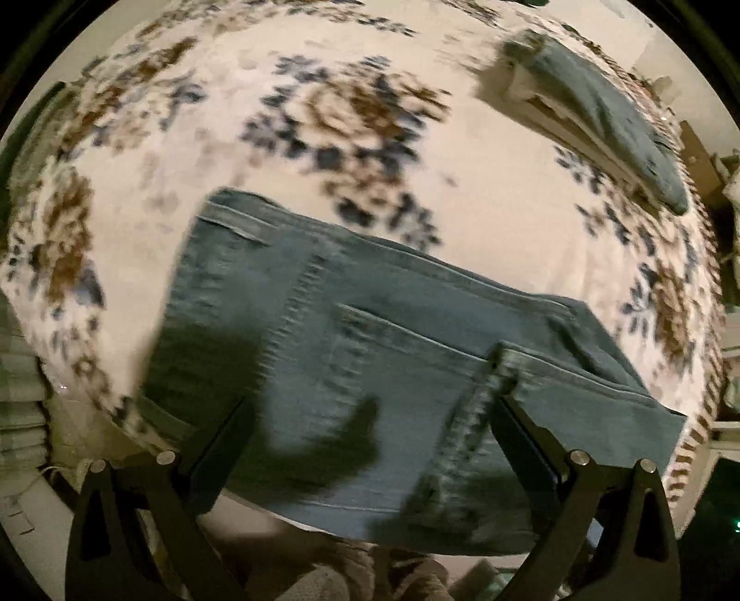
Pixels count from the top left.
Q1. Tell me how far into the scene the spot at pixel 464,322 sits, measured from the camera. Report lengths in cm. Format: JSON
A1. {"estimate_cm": 18.3}

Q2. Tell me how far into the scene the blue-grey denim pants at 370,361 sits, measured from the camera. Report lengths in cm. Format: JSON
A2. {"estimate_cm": 18.1}

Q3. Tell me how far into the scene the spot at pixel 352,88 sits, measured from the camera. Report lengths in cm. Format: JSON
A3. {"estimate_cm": 20.1}

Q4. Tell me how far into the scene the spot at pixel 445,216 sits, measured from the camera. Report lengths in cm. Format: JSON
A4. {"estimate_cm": 19.9}

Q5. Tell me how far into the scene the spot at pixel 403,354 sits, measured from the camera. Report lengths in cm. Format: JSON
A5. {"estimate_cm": 18.1}

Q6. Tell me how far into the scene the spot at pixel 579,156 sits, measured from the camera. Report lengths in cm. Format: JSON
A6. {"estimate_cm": 22.0}

